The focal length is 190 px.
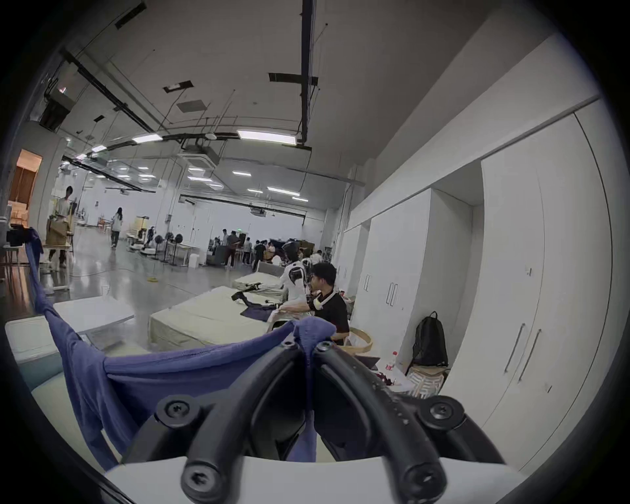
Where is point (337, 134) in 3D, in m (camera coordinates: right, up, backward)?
(0.684, 3.694, -5.029)

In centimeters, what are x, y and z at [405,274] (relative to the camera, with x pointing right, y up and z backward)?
(96.2, -23.7, -183.0)

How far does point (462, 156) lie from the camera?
42.61 inches

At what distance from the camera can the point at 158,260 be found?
17.111ft

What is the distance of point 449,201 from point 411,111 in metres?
3.488

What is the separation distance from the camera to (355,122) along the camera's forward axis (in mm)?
4332

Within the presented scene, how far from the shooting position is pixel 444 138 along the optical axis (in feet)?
4.545

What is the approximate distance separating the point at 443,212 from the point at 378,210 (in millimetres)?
1501

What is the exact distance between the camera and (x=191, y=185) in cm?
700.2

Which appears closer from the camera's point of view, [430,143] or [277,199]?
[430,143]

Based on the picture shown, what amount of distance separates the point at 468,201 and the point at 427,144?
842mm

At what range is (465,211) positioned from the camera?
5.272 ft

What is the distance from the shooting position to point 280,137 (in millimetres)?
2993

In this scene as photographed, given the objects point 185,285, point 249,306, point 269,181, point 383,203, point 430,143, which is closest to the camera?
point 430,143

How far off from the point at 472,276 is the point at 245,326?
8.178 ft

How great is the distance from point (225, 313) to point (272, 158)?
5966mm

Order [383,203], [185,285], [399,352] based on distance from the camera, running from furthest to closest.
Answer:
[185,285], [383,203], [399,352]

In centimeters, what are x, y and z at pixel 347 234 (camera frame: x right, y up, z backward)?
(92.9, 51.0, -525.9)

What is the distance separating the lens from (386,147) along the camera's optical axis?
4.993 metres

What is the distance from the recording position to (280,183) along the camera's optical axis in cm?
737.4

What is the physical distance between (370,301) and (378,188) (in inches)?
89.24

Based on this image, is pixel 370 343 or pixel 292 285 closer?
pixel 370 343

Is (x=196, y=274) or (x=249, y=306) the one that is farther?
(x=196, y=274)
